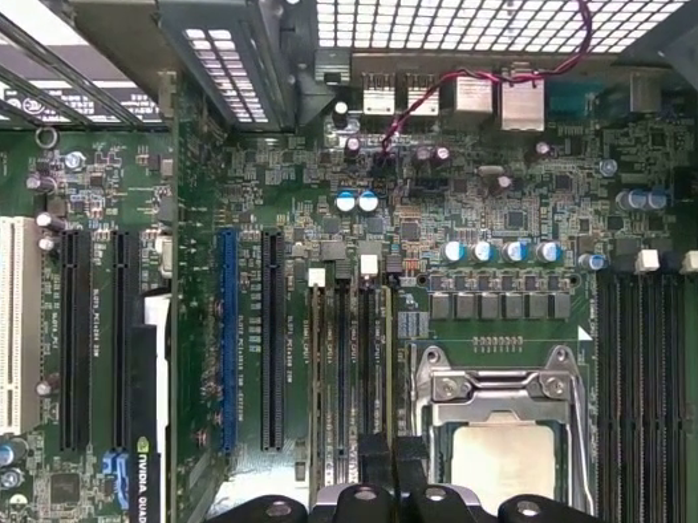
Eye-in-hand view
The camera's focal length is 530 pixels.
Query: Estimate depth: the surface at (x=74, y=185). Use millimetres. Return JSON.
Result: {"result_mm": 222}
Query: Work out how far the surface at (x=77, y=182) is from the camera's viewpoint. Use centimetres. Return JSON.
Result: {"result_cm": 22.2}
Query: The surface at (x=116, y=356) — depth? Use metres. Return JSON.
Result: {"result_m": 0.220}
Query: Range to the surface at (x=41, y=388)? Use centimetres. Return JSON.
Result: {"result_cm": 20.8}
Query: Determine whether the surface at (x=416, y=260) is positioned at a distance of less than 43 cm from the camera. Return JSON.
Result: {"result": true}
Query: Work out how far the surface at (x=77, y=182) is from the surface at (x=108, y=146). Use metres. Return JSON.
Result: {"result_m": 0.020}
